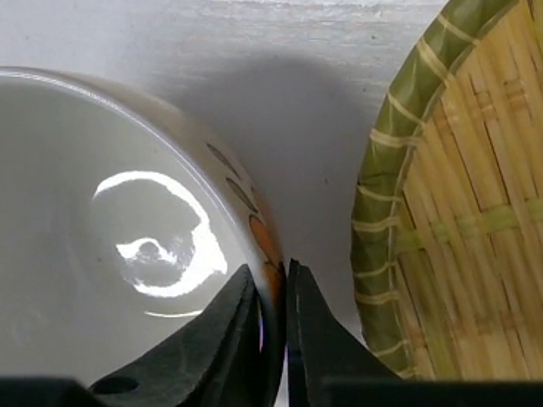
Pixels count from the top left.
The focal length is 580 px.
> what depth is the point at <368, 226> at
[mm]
141 mm
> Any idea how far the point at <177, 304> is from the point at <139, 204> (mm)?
35 mm
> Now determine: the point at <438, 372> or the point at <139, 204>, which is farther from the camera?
The point at <139, 204>
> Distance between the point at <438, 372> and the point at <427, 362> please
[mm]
4 mm
